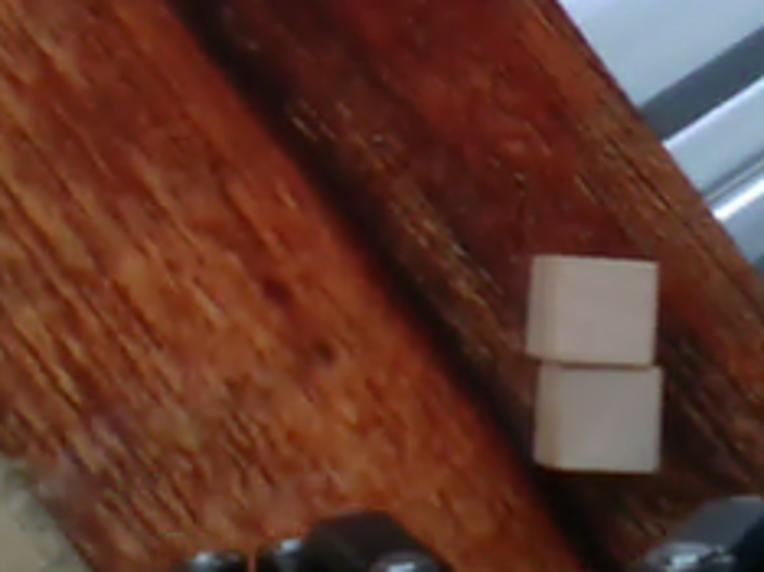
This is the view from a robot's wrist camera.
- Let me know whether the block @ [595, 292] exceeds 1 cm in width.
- Yes.
